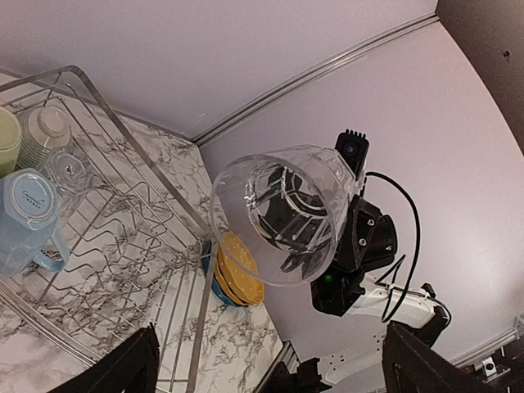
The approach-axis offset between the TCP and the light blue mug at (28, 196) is 9.9 centimeters.
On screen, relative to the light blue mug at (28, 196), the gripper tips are lower.
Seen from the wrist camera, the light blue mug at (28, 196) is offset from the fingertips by 20.6 centimeters to the left.
